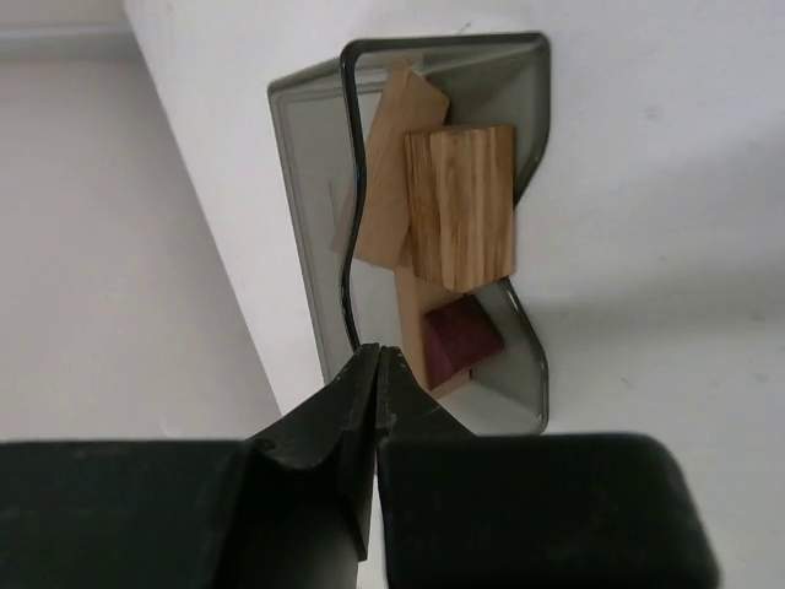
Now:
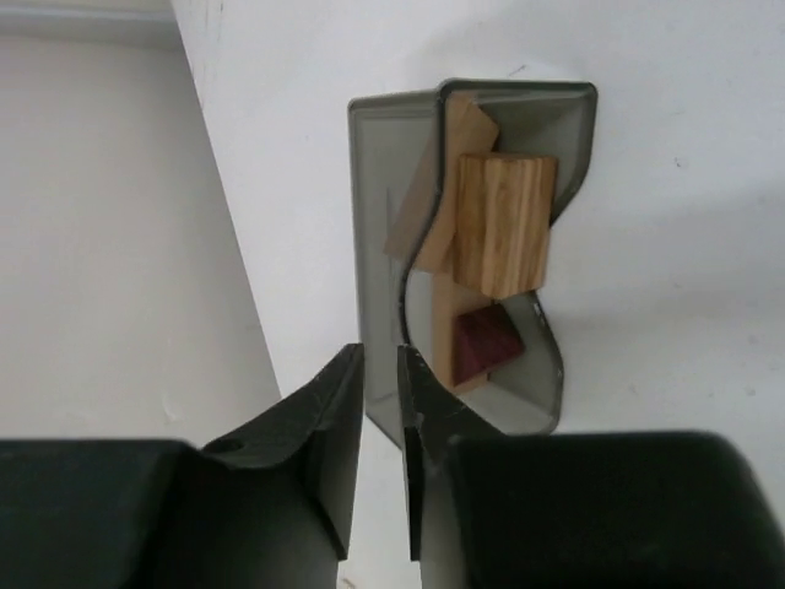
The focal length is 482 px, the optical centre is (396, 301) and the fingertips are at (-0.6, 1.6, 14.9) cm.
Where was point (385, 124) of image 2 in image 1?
[314, 106]
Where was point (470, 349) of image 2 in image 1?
[442, 347]
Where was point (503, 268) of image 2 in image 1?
[463, 256]
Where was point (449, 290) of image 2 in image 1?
[413, 285]
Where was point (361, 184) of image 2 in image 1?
[295, 177]
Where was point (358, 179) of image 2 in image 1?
[292, 172]
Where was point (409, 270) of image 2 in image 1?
[349, 266]
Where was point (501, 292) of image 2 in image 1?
[464, 284]
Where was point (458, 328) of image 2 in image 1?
[427, 326]
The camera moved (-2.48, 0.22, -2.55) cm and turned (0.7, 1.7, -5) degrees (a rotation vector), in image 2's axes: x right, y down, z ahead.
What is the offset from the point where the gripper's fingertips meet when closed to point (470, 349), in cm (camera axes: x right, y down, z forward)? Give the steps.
Same point in image 1: (442, 347)
Lens distortion: small
Without the rotation = (442, 347) rotated by (-0.7, -1.7, 5) degrees = (423, 356)
Parallax in x = 423 - 470 = -47 px
Pixels from centre = 423 - 396 = 27 px
Depth = (focal length × move right - pixels from centre × move ahead) / parallax = (482 × (-2.48) - 27 × (-2.55)) / (-47) = (-1195.36 - (-68.85)) / (-47) = -1126.51 / (-47) = 24.0 cm
Right of the camera = (x - centre x) × depth / focal length = (470 - 396) × 24.0 / 482 = 3.7 cm
Down from the camera = (y - centre y) × depth / focal length = (349 - 301) × 24.0 / 482 = 2.4 cm
From the fingertips = (right, down, depth) - fingertips = (3.7, 2.4, 24.0) - (-0.6, 1.6, 14.9) = (4.3, 0.8, 9.1) cm
Is that point where the fingertips would close? no
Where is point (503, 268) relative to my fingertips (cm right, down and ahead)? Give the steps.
Same point in image 1: (463, 256)
Lens distortion: small
Without the rotation = (463, 256) rotated by (-0.7, -1.7, 5) degrees = (452, 267)
Parallax in x = 452 - 503 = -51 px
Pixels from centre = 452 - 396 = 56 px
Depth = (focal length × move right - pixels from centre × move ahead) / parallax = (482 × (-2.48) - 56 × (-2.55)) / (-51) = (-1195.36 - (-142.8)) / (-51) = -1052.56 / (-51) = 20.6 cm
Right of the camera = (x - centre x) × depth / focal length = (503 - 396) × 20.6 / 482 = 4.6 cm
Down from the camera = (y - centre y) × depth / focal length = (268 - 301) × 20.6 / 482 = -1.4 cm
From the fingertips = (right, down, depth) - fingertips = (4.6, -1.4, 20.6) - (-0.6, 1.6, 14.9) = (5.2, -3.0, 5.7) cm
Is that point where the fingertips would close? no
